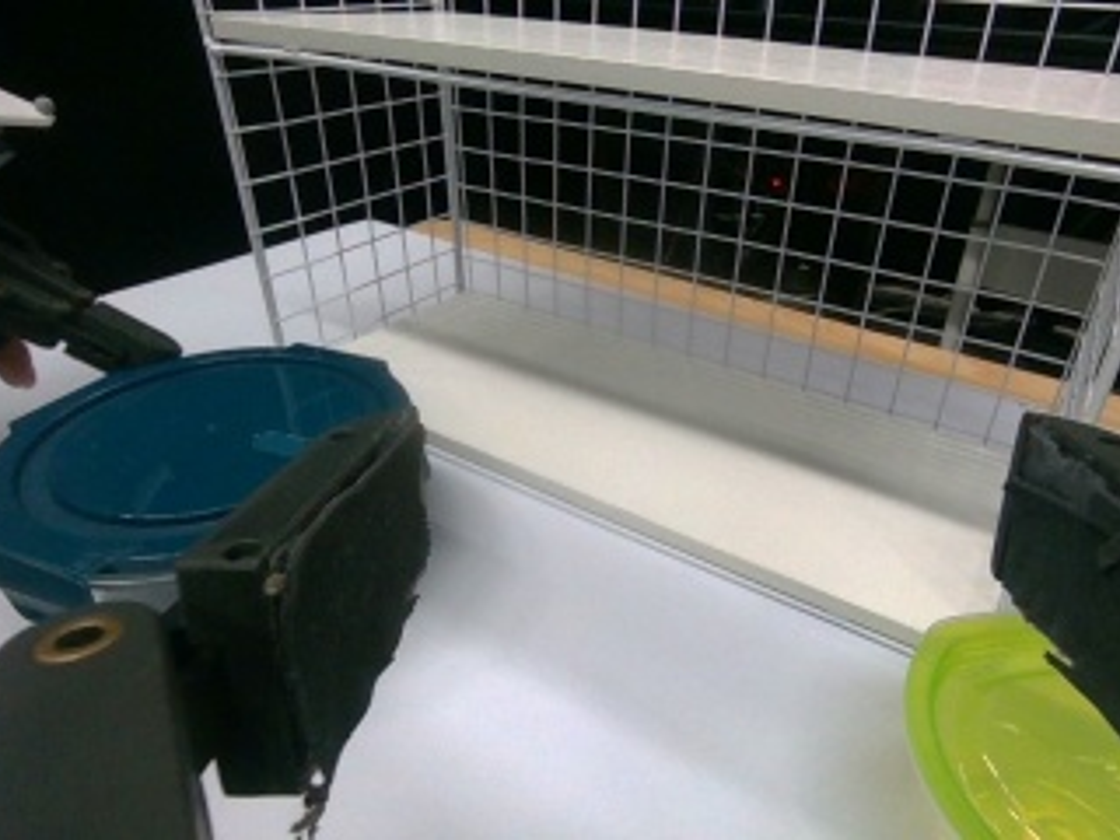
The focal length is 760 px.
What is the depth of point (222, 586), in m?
0.062
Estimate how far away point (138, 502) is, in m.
0.264
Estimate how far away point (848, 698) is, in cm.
27.8
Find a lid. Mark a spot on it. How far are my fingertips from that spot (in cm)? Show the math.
Where the fingertips would meet: pixel (695, 463), depth ~ 11.2 cm
Lid: pixel (124, 467), depth ~ 27.8 cm
Forward = object depth - fingertip depth = 27.8 - 11.2 = 16.6 cm
Right of the fingertips ~ -19.7 cm
Down from the fingertips ~ 1.1 cm
Total distance = sqrt(forward**2 + right**2 + down**2) = sqrt(16.6**2 + (-19.7)**2 + 1.1**2) = 25.8 cm
